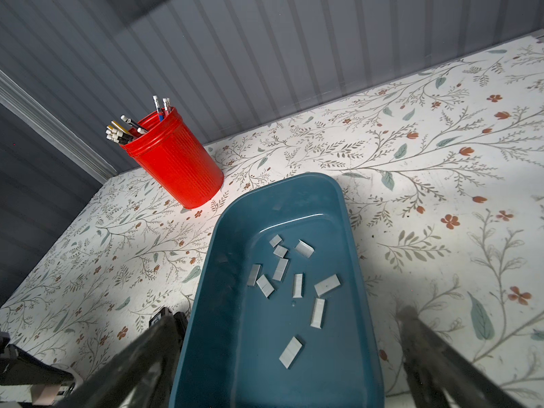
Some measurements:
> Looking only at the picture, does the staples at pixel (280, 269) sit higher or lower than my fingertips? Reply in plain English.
In the picture, the staples at pixel (280, 269) appears higher than the fingertips.
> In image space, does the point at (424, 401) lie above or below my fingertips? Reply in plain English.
In the shot, the point at (424, 401) is below the fingertips.
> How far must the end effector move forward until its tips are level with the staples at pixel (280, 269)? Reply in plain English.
Roughly 6.1 inches ahead of the tips.
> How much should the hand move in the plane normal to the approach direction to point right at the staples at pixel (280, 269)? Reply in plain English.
It's 0.3 inches left and 4.5 inches down.
